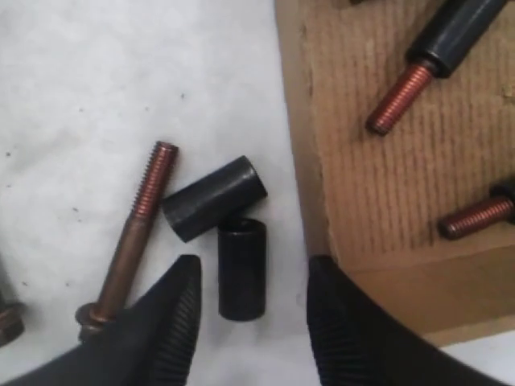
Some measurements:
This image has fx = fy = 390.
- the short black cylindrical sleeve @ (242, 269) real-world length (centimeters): 3.8
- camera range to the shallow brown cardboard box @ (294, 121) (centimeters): 14.2
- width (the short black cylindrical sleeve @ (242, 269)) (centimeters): 1.7
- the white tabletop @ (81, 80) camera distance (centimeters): 13.7
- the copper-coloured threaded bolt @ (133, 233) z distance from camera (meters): 0.137
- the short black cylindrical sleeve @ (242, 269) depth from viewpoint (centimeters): 14.2
